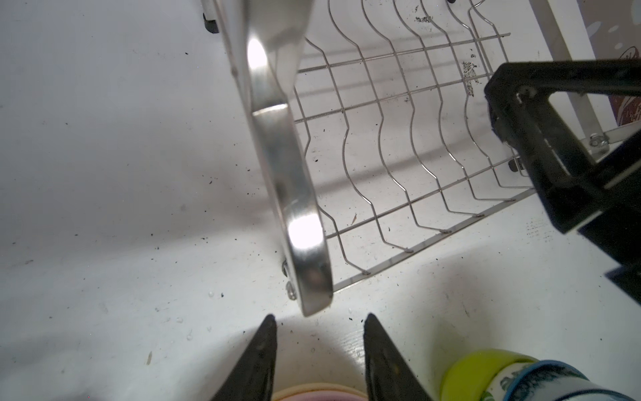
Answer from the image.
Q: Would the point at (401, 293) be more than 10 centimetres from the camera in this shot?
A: Yes.
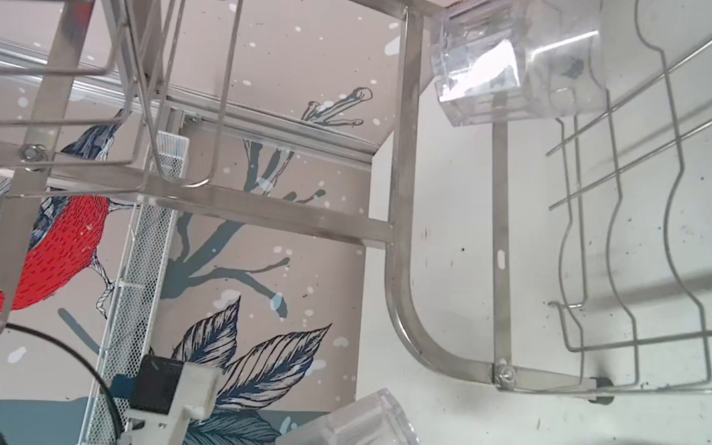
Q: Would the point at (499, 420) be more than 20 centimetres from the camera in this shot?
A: Yes.
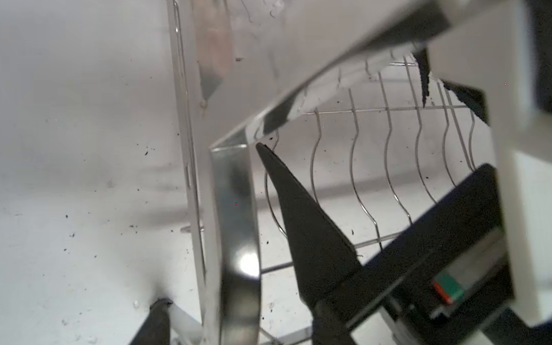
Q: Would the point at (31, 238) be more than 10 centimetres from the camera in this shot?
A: Yes.
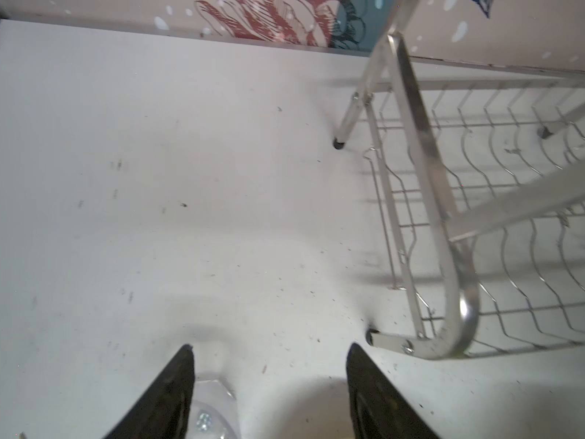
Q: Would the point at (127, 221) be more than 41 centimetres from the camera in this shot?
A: No.
